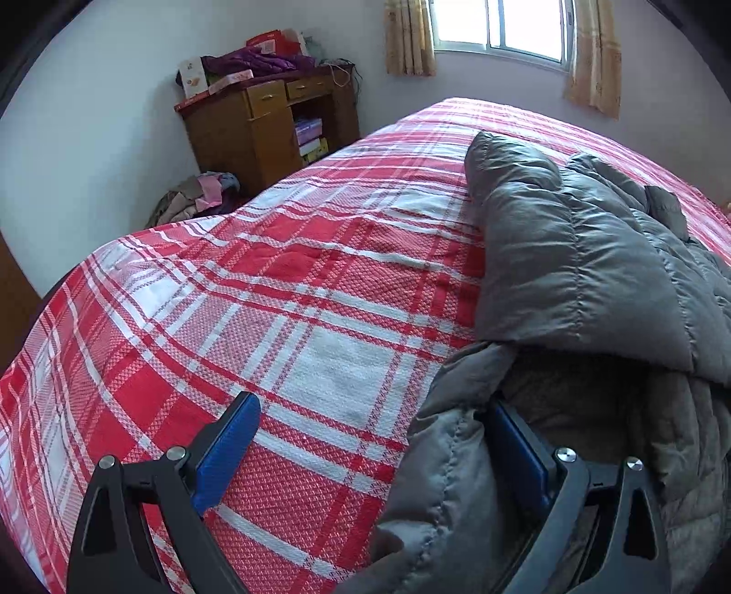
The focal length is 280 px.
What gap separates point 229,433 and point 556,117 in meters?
2.13

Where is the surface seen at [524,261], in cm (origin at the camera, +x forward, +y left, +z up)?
(10.7, -6.8, 2.3)

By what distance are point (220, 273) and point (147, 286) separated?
0.215ft

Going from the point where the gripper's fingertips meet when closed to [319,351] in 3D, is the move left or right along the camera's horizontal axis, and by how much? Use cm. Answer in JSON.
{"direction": "left", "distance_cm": 2.3}

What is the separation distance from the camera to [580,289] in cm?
8.8

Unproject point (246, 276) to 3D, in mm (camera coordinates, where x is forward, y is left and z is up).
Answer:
(177, 82, 26)

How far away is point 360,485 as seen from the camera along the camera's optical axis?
0.301ft

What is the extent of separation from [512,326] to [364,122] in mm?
2257

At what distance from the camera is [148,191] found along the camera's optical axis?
104.7 centimetres

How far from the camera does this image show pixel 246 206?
0.27 metres

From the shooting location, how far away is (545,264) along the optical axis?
0.10 m

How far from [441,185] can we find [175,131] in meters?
1.65

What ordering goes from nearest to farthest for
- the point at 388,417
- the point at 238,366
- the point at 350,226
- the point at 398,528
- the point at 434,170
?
the point at 398,528, the point at 388,417, the point at 238,366, the point at 350,226, the point at 434,170

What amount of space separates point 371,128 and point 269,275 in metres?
2.16

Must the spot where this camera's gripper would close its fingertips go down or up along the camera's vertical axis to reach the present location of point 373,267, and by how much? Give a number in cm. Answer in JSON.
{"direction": "up", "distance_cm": 6.4}

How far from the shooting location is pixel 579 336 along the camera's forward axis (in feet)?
0.28

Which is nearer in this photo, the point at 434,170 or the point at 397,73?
the point at 434,170

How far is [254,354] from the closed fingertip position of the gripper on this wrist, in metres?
0.06

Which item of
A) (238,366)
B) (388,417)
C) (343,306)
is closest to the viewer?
(388,417)

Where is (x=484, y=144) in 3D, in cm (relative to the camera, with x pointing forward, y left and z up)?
(17.9, -9.3, 13.5)

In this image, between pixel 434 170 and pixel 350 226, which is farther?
pixel 434 170

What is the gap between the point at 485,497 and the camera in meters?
0.07

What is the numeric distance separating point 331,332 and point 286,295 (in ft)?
0.14

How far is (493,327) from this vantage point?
0.11 m

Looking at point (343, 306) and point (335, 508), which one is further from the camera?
point (343, 306)

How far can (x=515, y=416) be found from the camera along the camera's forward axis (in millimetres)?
86

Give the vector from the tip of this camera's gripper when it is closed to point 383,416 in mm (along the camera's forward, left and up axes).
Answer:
(-22, -7, -6)
